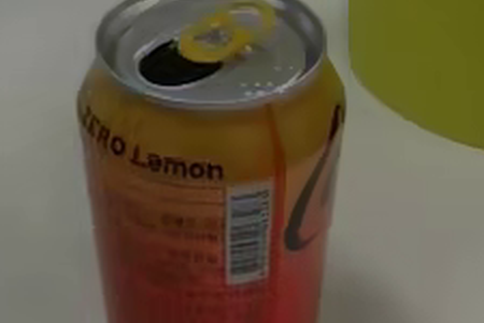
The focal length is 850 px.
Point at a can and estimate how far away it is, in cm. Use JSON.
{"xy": [209, 205], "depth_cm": 19.5}
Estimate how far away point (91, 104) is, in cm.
19.8
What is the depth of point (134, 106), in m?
0.19
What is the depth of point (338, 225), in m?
0.34
